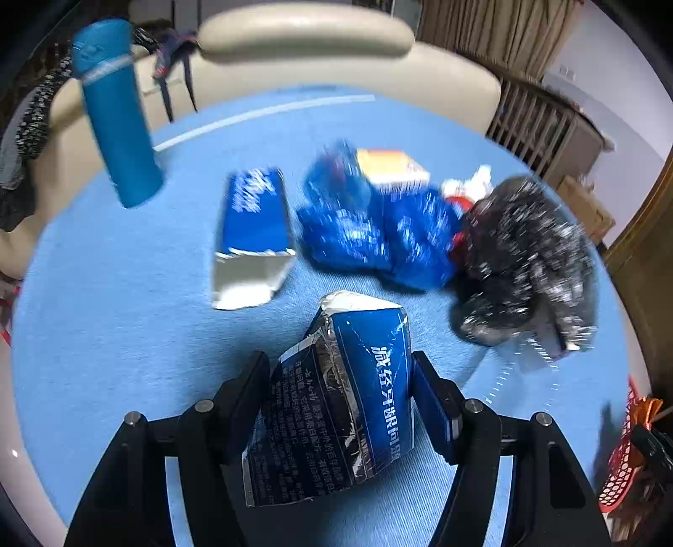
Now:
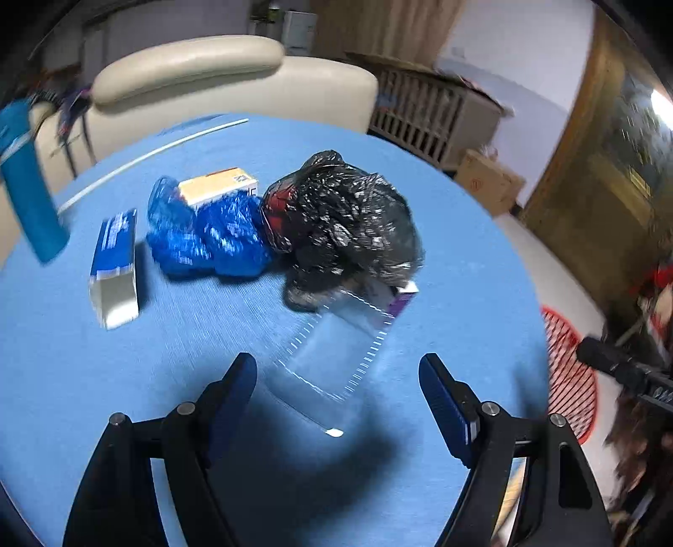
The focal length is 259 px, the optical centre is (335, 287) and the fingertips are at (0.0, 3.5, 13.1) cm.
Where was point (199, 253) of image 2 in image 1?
[379, 252]
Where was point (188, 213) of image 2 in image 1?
[369, 197]
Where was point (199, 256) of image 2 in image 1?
[378, 256]
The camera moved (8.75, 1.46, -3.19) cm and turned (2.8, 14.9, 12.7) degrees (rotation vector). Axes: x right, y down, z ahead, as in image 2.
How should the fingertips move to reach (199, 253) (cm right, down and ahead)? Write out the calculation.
Match in image 1: (379, 252)
Lens distortion: too large to triangulate
Depth ≈ 17.0 cm
Right of the camera ≈ -10.0 cm
Down from the camera ≈ -2.5 cm
From the fingertips = (right, down, depth) − fingertips = (-10.0, -2.5, 17.0) − (0.0, 3.5, 13.1) = (-10.0, -6.0, 3.9) cm
Would closing now pinch that exact spot? no
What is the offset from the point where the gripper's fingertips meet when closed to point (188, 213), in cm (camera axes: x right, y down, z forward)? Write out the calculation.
Match in image 1: (369, 197)
Lens distortion: too large to triangulate
Depth ≈ 17.3 cm
Right of the camera ≈ -11.6 cm
Down from the camera ≈ -5.7 cm
From the fingertips = (right, down, depth) − fingertips = (-11.6, -5.7, 17.3) − (0.0, 3.5, 13.1) = (-11.6, -9.2, 4.2) cm
Would closing now pinch that exact spot? no
